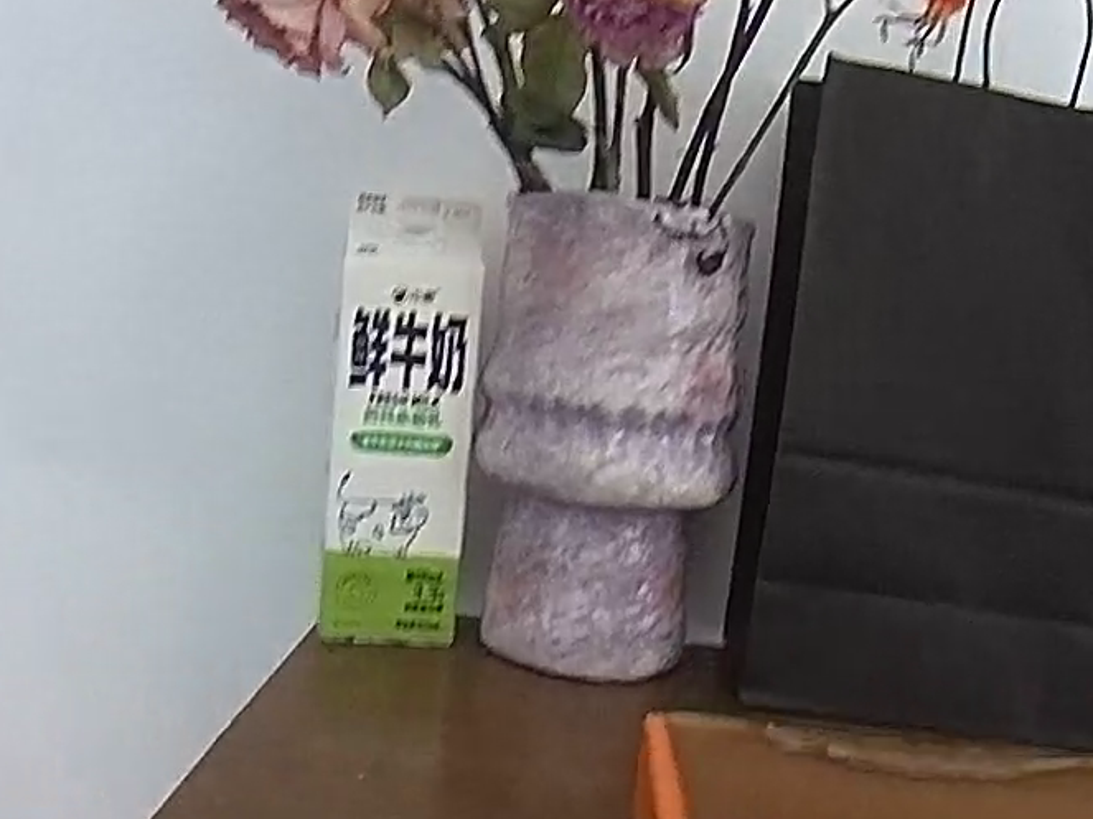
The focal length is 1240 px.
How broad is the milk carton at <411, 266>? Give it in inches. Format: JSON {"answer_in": 2.8}
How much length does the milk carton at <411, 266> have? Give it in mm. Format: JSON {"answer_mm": 233}
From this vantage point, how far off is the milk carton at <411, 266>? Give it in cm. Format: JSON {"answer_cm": 60.6}
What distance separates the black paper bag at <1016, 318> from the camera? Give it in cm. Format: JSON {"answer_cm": 55.6}
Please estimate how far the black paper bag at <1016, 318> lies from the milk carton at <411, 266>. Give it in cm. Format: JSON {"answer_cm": 30.4}
